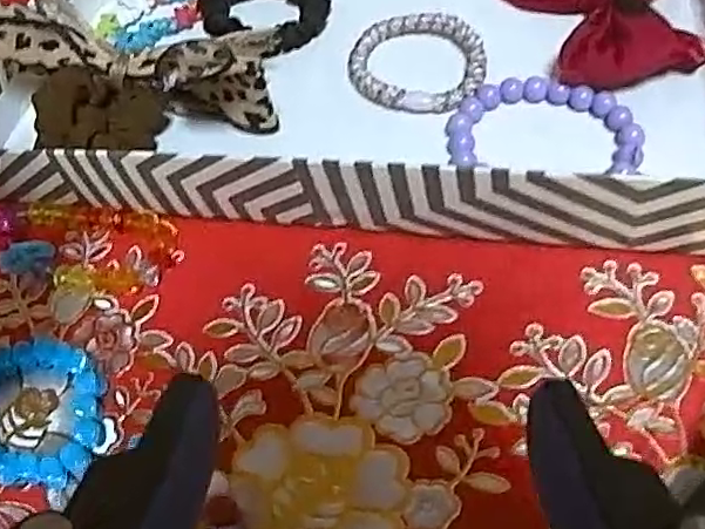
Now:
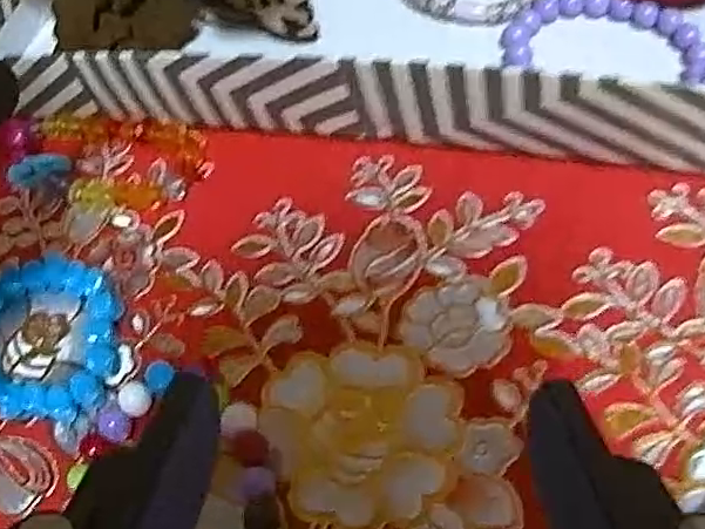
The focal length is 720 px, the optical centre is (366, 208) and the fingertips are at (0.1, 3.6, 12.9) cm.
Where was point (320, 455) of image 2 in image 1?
[283, 517]
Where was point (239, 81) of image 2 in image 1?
[205, 177]
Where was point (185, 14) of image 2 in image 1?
[157, 107]
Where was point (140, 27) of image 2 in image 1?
[115, 119]
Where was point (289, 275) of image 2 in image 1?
[254, 354]
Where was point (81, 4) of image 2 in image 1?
[60, 98]
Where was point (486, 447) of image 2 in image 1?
[430, 505]
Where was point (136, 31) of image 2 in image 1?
[111, 123]
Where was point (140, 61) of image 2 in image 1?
[115, 158]
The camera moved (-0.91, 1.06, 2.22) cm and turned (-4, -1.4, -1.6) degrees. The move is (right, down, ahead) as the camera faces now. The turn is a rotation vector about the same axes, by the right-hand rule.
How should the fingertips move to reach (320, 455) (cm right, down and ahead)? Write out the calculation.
In image 1: (283, 517)
Lens distortion: too large to triangulate
Estimated depth ≈ 17.2 cm
Right of the camera ≈ -1.1 cm
Down from the camera ≈ 6.2 cm
From the fingertips = (right, down, depth) - fingertips = (-1.1, 6.2, 17.2) - (0.1, 3.6, 12.9) = (-1.2, 2.6, 4.3) cm
Would the fingertips close on that exact spot? no
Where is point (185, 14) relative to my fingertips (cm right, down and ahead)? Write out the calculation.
In image 1: (157, 107)
Lens distortion: too large to triangulate
Estimated depth ≈ 26.3 cm
Right of the camera ≈ -6.9 cm
Down from the camera ≈ -7.4 cm
From the fingertips = (right, down, depth) - fingertips = (-6.9, -7.4, 26.3) - (0.1, 3.6, 12.9) = (-7.0, -11.0, 13.4) cm
Would the fingertips close on that exact spot? no
